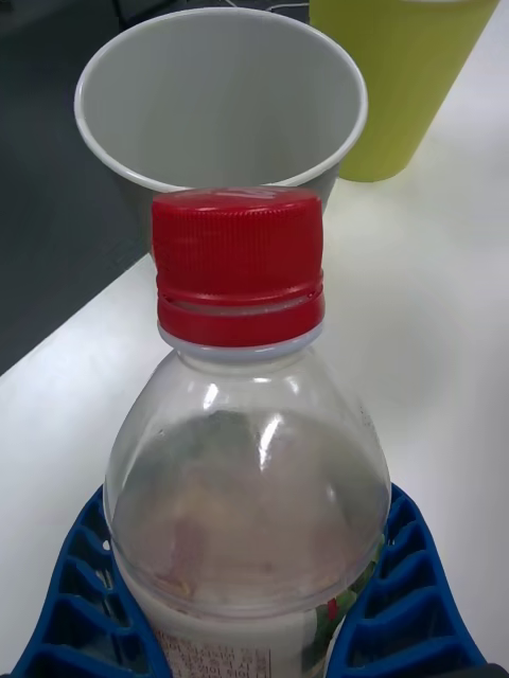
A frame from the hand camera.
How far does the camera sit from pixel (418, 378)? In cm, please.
Somewhere near 45.0 cm.
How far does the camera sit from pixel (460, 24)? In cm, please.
Somewhere near 38.5 cm.
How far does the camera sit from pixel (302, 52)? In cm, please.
Somewhere near 34.4 cm.
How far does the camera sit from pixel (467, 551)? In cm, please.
Somewhere near 37.8 cm.
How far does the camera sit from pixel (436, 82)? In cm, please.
Somewhere near 44.2 cm.
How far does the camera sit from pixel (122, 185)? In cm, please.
Somewhere near 27.9 cm.
